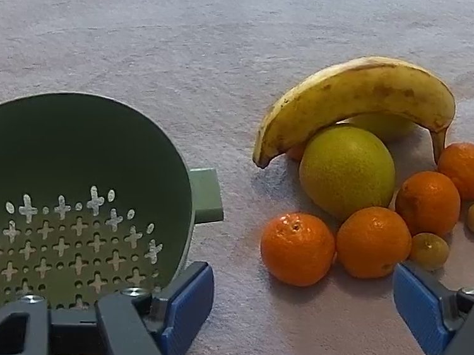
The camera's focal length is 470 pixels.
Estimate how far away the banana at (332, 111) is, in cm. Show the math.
True span ~ 13.7 cm
Opposite edges: (265, 114), (455, 107)
Apparent span = sqrt((455 - 265)**2 + (114 - 107)**2) = 190 px
Distance = focal length * true span / apparent span = 470 * 13.7 / 190 = 33.9 cm
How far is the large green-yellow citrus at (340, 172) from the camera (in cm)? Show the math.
True span ~ 6.5 cm
Opposite edges: (300, 187), (390, 155)
Apparent span = sqrt((390 - 300)**2 + (187 - 155)**2) = 96 px
Distance = focal length * true span / apparent span = 470 * 6.5 / 96 = 31.8 cm
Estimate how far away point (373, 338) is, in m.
0.27
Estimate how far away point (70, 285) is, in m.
0.27
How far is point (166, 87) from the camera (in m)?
0.40
